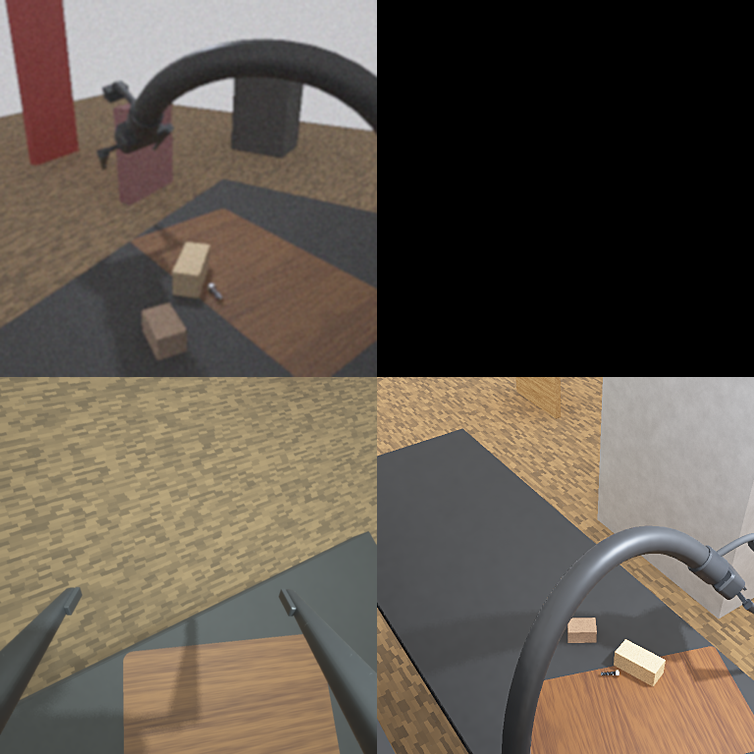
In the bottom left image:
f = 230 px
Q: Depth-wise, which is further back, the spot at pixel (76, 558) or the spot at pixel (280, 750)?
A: spot at pixel (76, 558)
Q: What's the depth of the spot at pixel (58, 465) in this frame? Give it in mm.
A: 1099
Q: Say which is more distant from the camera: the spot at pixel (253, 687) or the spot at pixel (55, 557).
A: spot at pixel (55, 557)
